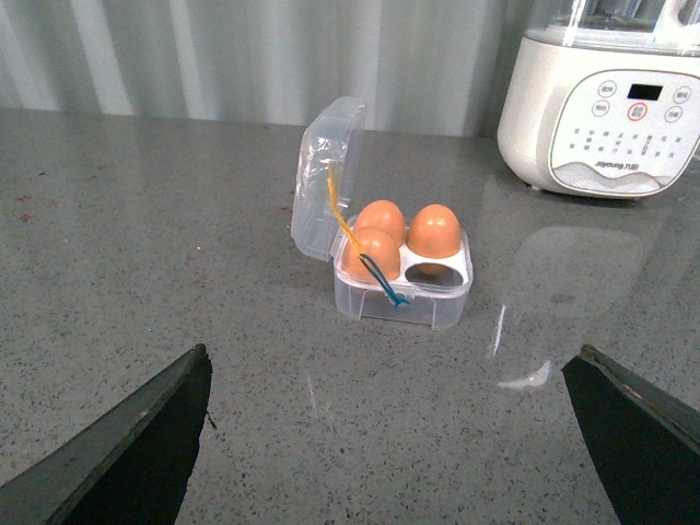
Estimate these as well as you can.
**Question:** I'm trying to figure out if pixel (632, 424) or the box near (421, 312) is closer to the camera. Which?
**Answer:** Should be pixel (632, 424).

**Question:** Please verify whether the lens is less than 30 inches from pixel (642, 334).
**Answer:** yep

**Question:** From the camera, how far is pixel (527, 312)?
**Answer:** Roughly 33.3 centimeters from the viewpoint.

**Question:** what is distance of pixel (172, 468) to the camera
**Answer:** 8.2 centimeters from the camera.

